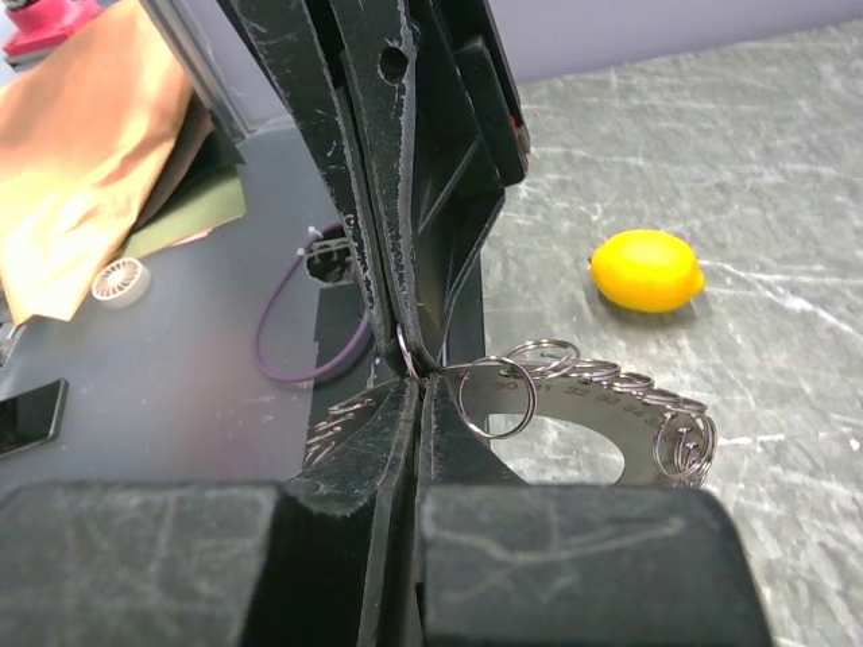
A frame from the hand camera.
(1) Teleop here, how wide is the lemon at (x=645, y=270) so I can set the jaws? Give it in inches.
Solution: 3.3
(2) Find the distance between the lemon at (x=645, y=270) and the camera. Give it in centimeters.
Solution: 41.9
